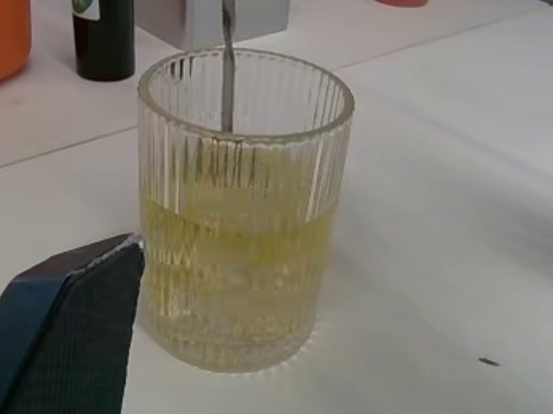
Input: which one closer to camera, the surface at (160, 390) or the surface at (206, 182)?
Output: The surface at (206, 182)
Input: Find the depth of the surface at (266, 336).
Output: 22.1 cm
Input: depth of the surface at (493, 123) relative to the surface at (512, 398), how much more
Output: 18.7 cm
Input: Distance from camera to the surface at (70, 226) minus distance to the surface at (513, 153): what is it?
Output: -9.6 cm
